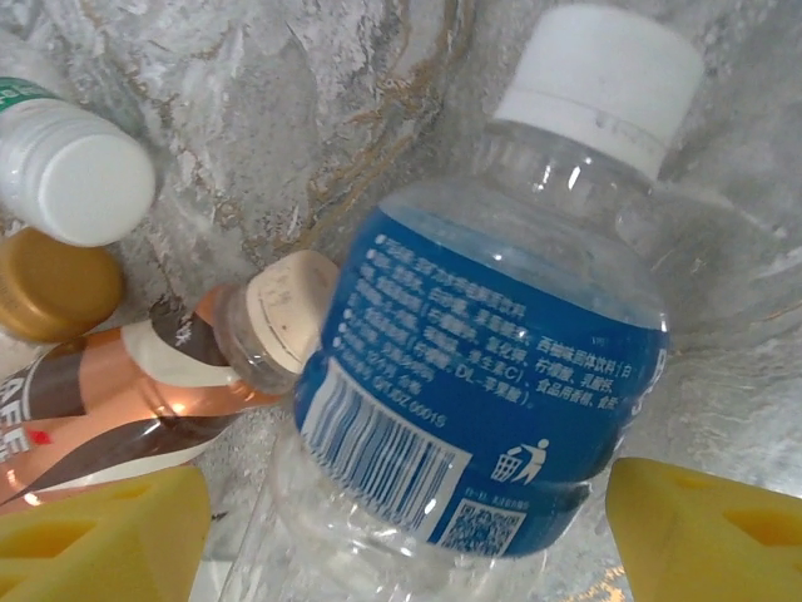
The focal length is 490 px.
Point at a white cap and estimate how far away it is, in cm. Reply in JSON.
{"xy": [75, 182], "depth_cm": 14.5}
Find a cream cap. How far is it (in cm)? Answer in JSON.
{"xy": [291, 307], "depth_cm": 12.3}
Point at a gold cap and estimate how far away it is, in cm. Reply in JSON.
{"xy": [50, 282], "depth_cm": 16.1}
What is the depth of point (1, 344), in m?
0.212
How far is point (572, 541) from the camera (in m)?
0.131
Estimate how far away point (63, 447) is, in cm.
13.5
